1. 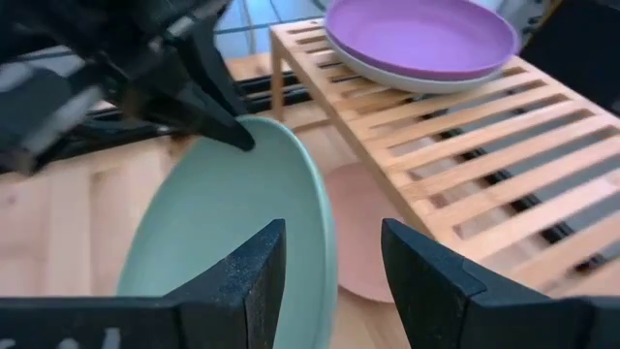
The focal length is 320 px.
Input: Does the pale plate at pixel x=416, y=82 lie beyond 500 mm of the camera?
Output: nope
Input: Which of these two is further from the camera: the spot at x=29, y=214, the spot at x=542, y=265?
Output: The spot at x=29, y=214, by depth.
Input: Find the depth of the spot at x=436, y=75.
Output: It's about 269 mm away.
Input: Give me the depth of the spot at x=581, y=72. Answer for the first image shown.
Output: That's 1879 mm.
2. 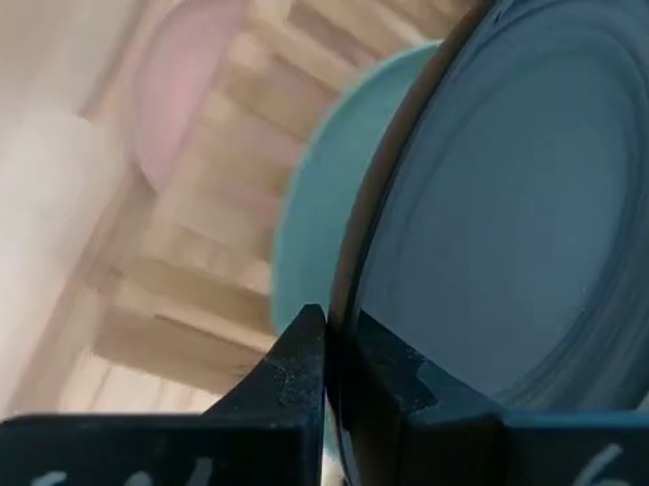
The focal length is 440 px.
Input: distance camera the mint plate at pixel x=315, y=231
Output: Maybe 193 mm.
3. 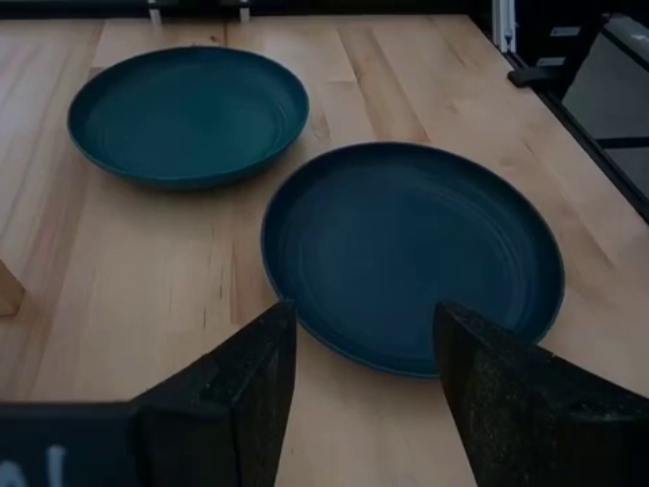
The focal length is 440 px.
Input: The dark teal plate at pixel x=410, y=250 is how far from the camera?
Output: Its depth is about 310 mm.
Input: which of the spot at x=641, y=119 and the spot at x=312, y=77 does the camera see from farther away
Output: The spot at x=641, y=119 is further.
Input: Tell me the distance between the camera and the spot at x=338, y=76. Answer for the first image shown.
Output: Looks like 322 mm.
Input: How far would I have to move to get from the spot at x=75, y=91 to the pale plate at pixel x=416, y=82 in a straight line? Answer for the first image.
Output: Roughly 246 mm.
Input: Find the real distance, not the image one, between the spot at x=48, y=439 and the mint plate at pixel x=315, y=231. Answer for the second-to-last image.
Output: Close to 162 mm.
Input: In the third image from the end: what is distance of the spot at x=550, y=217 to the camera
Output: Roughly 223 mm.
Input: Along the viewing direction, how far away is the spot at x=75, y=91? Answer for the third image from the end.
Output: It's 139 mm away.
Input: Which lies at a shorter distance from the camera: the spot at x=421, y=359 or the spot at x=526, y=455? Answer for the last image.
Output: The spot at x=526, y=455 is the nearer one.
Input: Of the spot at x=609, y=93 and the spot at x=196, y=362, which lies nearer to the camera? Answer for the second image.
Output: It looks like the spot at x=609, y=93 is nearer.
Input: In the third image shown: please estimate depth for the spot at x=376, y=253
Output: The camera is 307 mm from the spot at x=376, y=253.
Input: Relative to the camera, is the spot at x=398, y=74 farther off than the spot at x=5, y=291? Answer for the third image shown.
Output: yep
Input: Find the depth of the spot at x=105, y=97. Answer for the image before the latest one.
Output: The spot at x=105, y=97 sits about 301 mm away.
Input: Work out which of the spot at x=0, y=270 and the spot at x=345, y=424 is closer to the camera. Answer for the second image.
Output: The spot at x=345, y=424 is nearer.
